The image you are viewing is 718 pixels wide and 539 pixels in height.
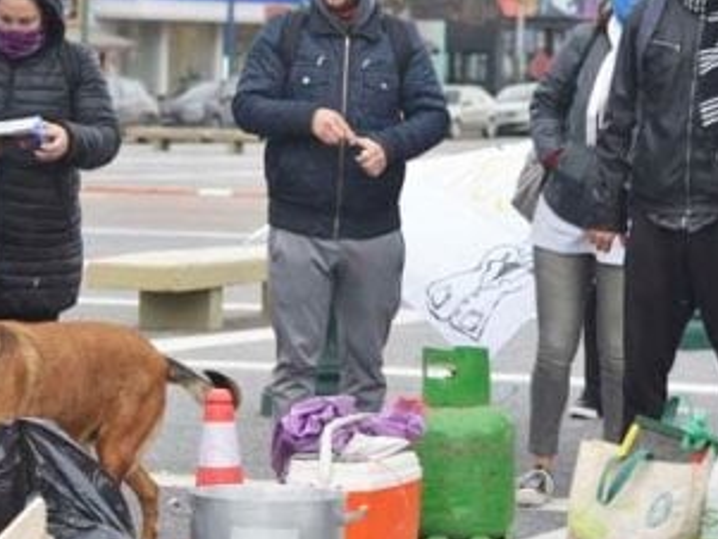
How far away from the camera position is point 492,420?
29.7 feet

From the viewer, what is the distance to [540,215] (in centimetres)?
1056

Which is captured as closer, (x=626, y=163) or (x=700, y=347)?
(x=626, y=163)

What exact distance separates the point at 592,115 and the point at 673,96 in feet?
4.15

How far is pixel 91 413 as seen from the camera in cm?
868

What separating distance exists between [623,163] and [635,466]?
136cm

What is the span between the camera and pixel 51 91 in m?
9.57

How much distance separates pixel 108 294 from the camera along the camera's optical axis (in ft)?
62.7

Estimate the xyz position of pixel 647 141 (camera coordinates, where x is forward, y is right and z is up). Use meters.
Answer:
(9.29, 0.93, 0.41)

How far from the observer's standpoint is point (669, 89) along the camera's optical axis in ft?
30.3

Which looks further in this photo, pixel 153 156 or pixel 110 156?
pixel 153 156

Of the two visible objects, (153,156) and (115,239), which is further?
(153,156)

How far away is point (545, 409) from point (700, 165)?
1.58m

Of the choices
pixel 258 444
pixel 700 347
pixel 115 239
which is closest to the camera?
pixel 258 444

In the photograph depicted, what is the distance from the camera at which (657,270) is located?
925cm

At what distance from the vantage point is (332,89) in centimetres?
1002

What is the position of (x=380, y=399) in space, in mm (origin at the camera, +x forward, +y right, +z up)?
(10298, 77, -463)

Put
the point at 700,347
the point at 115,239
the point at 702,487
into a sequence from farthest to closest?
the point at 115,239 → the point at 700,347 → the point at 702,487

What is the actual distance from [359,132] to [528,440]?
186 centimetres

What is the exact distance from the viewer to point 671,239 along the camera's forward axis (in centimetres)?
924

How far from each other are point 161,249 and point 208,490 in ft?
53.2

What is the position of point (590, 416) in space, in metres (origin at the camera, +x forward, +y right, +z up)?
(12.79, 1.03, -0.65)

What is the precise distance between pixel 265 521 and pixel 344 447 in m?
1.20
